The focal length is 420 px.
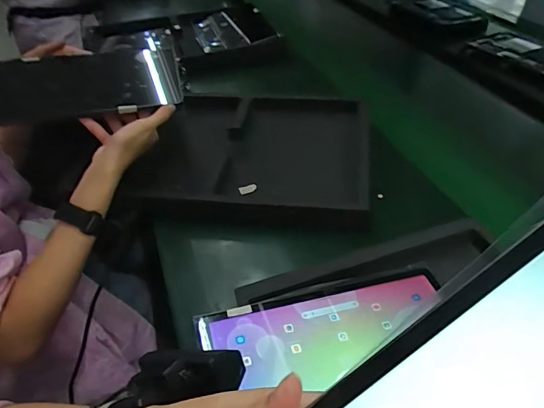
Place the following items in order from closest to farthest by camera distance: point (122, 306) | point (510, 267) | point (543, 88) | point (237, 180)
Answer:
point (510, 267)
point (237, 180)
point (122, 306)
point (543, 88)

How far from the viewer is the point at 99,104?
1.883 ft

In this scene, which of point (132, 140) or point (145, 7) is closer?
point (132, 140)

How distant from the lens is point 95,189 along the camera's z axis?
0.509 metres

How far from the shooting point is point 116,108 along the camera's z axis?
1.867 feet

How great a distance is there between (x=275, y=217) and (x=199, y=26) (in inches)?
27.82

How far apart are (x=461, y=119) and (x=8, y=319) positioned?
2.950 ft

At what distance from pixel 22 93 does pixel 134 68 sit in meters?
0.155

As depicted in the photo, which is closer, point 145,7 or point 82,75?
point 82,75

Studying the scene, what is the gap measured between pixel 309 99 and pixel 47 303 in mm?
502

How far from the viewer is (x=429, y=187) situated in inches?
23.08

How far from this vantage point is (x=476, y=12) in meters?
1.110

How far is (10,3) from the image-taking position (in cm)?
132.7

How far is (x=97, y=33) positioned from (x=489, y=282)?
1102 mm

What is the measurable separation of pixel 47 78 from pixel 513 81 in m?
0.880

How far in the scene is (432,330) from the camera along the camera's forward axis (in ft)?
0.624

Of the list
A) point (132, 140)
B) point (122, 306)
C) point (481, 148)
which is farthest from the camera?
point (481, 148)

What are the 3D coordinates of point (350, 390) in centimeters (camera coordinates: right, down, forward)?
(3.7, 8.6, 19.6)

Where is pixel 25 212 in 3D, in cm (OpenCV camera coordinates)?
(-38.6, 1.4, 68.0)

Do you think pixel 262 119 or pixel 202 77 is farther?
pixel 202 77

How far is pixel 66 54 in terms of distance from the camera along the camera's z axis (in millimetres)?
660

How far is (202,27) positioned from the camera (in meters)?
1.052

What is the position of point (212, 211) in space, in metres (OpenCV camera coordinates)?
(-0.075, 0.009, 0.545)
